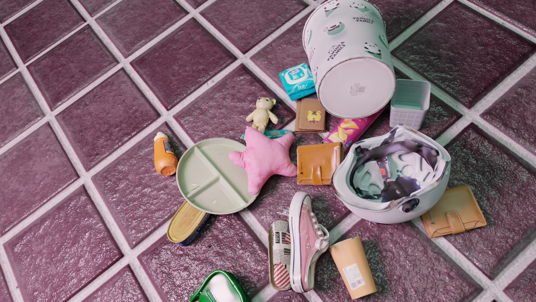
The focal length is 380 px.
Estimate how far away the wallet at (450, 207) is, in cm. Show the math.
Edges: (421, 219), (478, 203)
Actual size across the line of sight ≈ 13.8 cm
Size in pixels = √((478 − 421)² + (219 − 203)²) = 59 px
Depth = focal length × actual size / size in pixels = 380 × 13.8 / 59 = 88.9 cm
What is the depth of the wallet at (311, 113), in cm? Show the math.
Edges: (313, 94), (312, 133)
Actual size across the line of sight ≈ 11.0 cm
Size in pixels = √((313 − 312)² + (133 − 94)²) = 39 px
Depth = focal length × actual size / size in pixels = 380 × 11.0 / 39 = 107.2 cm
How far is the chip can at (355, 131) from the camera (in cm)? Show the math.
Edges: (388, 104), (344, 152)
Actual size across the line of sight ≈ 17.6 cm
Size in pixels = √((388 − 344)² + (152 − 104)²) = 65 px
Depth = focal length × actual size / size in pixels = 380 × 17.6 / 65 = 102.9 cm
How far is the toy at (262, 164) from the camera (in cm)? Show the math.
Edges: (254, 128), (254, 195)
Actual size across the line of sight ≈ 17.7 cm
Size in pixels = 195 − 128 = 67 px
Depth = focal length × actual size / size in pixels = 380 × 17.7 / 67 = 100.4 cm
